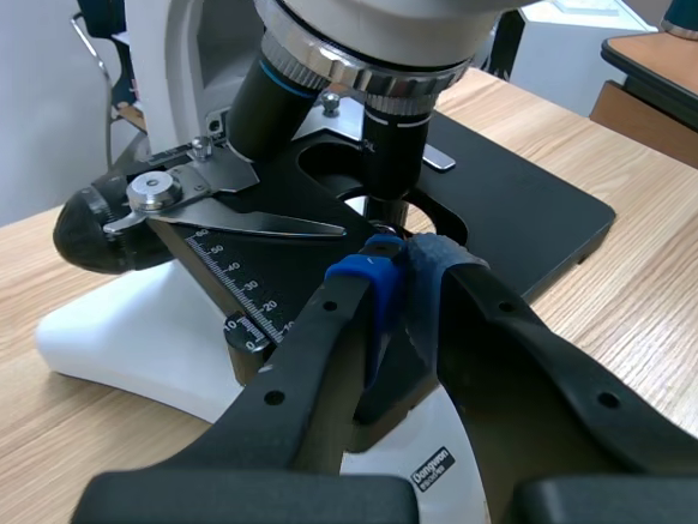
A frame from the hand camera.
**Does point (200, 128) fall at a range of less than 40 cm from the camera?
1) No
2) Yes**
2) Yes

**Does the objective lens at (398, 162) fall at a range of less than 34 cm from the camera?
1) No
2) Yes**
2) Yes

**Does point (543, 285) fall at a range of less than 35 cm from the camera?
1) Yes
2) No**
1) Yes

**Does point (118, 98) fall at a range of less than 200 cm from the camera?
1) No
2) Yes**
2) Yes

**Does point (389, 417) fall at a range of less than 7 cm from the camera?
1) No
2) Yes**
1) No

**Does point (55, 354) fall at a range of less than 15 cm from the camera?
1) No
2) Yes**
1) No

